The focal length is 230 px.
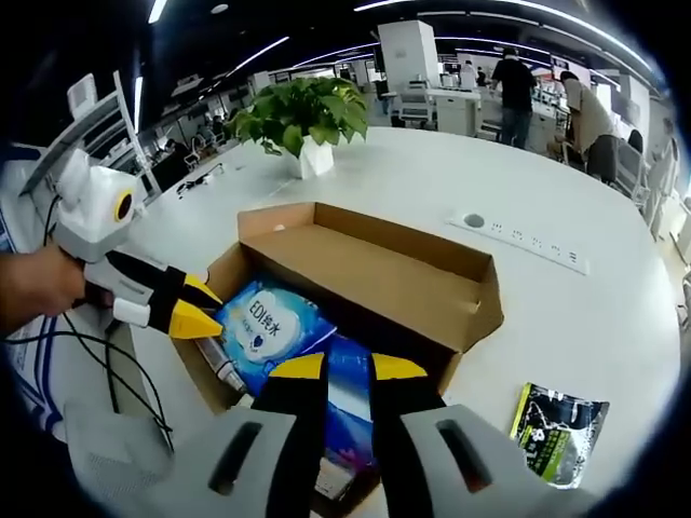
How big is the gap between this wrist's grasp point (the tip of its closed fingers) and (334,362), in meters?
0.072

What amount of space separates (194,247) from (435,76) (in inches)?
219.53

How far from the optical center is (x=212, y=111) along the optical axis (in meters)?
4.592

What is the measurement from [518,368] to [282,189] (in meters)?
0.645

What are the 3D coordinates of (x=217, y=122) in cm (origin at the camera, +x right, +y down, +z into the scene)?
(-359.0, -370.4, 481.4)

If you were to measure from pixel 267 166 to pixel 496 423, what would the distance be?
0.959 m

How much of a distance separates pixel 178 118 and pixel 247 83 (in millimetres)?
2182

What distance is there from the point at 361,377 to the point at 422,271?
0.492ft

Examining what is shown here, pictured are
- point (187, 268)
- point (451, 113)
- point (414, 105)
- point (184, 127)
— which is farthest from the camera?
point (184, 127)

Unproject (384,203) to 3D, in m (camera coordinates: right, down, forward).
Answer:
(0.079, -0.105, 0.451)

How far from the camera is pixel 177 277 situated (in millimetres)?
172

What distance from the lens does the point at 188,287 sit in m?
0.177

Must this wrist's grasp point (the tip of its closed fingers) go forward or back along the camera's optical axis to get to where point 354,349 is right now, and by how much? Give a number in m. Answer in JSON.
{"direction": "forward", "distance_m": 0.064}

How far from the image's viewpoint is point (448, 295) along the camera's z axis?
0.215 m

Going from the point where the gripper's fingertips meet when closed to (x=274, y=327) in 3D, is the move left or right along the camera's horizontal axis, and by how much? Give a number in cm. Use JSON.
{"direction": "left", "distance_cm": 8.6}

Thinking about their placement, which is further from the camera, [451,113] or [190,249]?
[451,113]

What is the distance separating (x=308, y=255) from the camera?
26.9 cm

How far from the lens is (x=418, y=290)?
0.717ft

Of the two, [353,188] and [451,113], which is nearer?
[353,188]

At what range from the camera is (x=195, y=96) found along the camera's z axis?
4.077 meters

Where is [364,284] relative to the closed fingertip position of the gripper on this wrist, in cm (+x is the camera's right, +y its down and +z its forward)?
(0.6, -2.7, 9.1)

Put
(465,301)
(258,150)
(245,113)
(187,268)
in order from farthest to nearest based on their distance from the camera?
1. (258,150)
2. (245,113)
3. (187,268)
4. (465,301)

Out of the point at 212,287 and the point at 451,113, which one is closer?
the point at 212,287

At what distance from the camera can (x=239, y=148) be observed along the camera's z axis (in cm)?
133.8

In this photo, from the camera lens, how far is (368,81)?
4.423 m

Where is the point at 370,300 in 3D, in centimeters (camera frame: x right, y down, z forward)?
(2.1, 3.9, 19.2)

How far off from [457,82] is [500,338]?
18.443 ft
